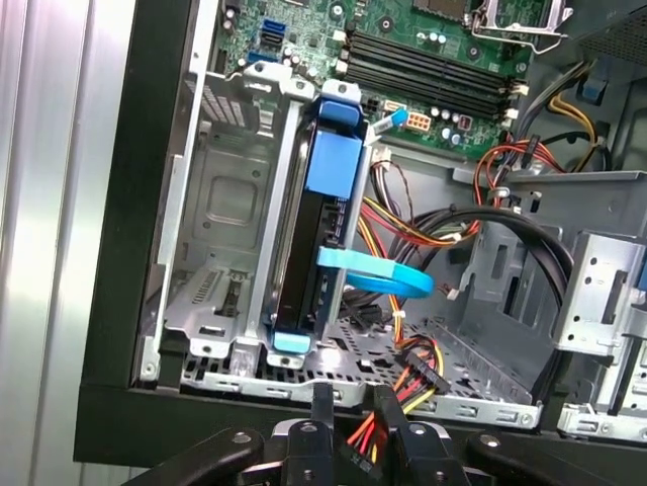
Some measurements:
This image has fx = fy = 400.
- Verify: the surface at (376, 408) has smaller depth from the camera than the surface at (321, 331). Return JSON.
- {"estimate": true}
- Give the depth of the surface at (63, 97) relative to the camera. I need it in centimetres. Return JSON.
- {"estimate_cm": 29.9}
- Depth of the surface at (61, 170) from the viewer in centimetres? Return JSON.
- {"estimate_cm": 30.7}
